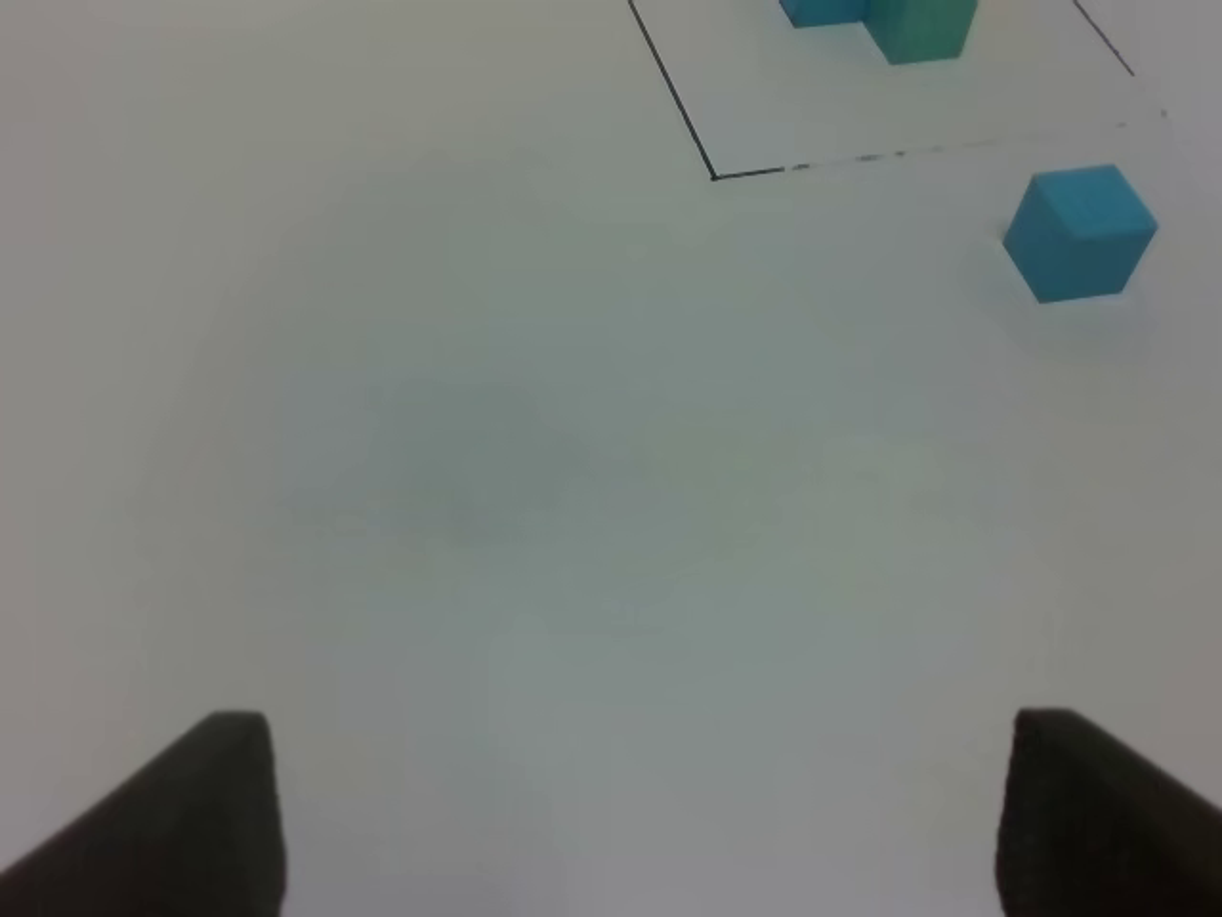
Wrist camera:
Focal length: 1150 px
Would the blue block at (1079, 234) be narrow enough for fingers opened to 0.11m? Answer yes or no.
Yes
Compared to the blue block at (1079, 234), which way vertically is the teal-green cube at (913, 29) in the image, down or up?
Up
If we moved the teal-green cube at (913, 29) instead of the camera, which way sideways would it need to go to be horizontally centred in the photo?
Left
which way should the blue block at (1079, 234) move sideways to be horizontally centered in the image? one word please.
Left
